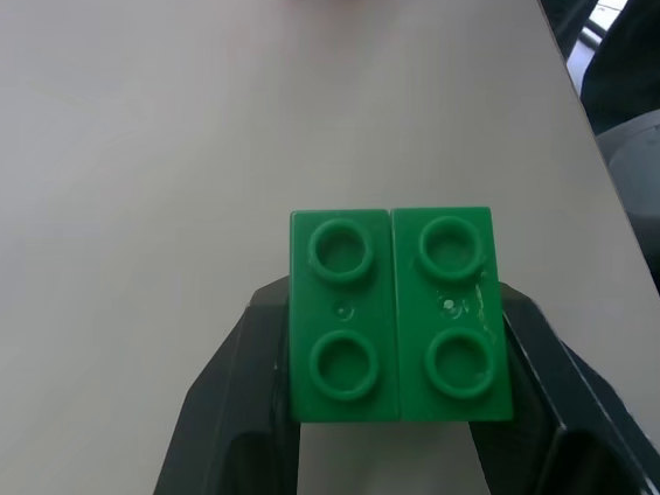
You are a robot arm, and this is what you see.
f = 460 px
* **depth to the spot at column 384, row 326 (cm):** 7.2
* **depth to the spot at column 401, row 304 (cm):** 7.2
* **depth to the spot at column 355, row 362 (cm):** 7.1
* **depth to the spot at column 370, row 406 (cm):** 7.0
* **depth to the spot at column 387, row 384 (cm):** 7.1
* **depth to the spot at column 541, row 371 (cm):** 6.5
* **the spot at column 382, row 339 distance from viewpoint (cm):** 7.2
